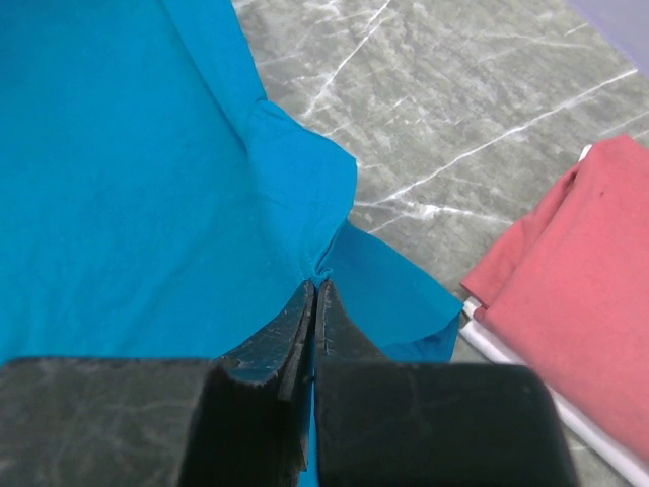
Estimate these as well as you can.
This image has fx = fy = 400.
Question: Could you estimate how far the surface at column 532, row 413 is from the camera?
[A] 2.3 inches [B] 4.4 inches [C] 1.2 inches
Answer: C

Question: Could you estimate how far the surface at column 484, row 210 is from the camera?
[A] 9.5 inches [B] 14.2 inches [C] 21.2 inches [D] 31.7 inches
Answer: B

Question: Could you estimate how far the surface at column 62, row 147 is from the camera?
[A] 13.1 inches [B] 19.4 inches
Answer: A

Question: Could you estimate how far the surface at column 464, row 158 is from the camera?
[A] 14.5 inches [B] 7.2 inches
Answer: A

